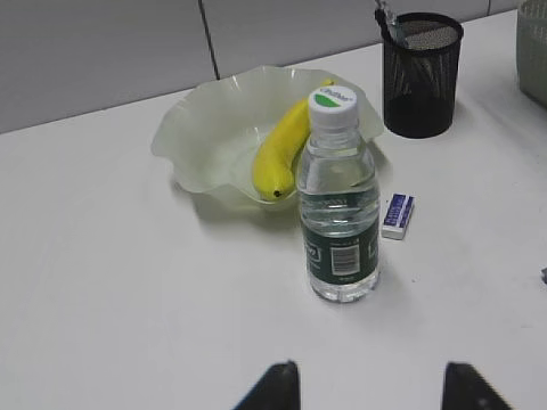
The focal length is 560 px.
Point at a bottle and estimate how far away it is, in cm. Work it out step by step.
Location: (340, 205)
Edges: (298, 198), (378, 189)
Size in pixels = √((378 − 298)² + (198 − 189)²) = 81 px
Actual size ≈ 5.3 cm
Depth = focal length × actual size ÷ size in pixels = 560 × 5.3 ÷ 81 = 36.6 cm
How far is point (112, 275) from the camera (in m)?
0.477
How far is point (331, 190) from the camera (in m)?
0.361
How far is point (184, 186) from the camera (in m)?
0.489
